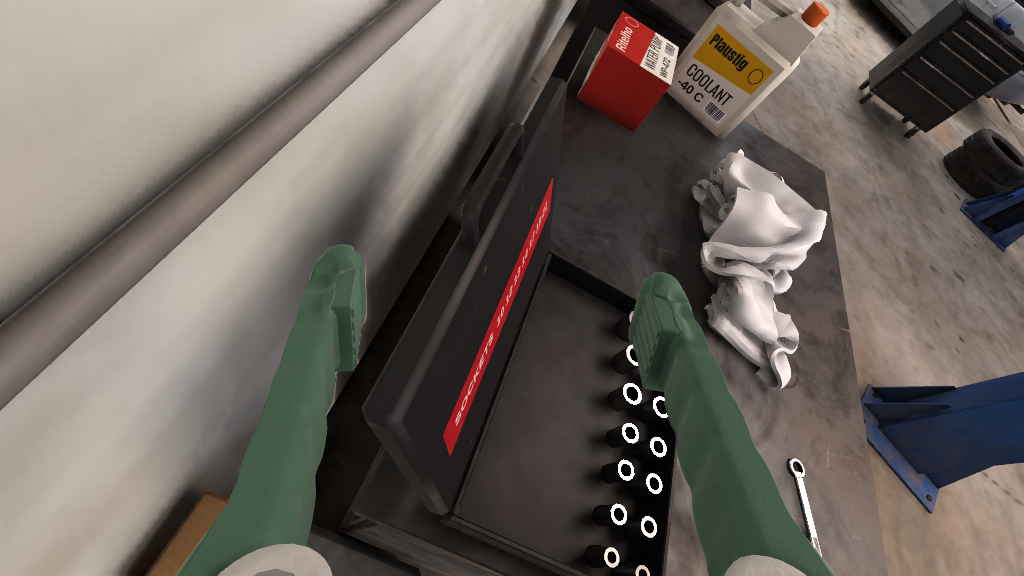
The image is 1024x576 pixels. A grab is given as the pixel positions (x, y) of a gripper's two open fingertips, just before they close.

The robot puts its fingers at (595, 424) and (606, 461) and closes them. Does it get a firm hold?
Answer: No

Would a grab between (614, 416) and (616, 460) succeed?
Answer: Yes

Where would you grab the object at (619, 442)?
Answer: [[609, 420], [622, 455]]

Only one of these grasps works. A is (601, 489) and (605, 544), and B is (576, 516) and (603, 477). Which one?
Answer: A

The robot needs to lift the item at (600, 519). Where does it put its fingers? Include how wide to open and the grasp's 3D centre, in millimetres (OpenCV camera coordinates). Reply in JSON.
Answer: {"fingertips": [[599, 495], [606, 536]], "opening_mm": 41, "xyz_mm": [103, 258, 498]}

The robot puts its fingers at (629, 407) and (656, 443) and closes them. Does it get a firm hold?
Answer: No

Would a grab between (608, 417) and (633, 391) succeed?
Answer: Yes

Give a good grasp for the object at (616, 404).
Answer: [[609, 383], [626, 417]]

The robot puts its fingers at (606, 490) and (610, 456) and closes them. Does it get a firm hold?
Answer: Yes

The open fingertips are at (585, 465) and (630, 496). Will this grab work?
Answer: No

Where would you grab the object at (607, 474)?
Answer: [[605, 455], [616, 493]]

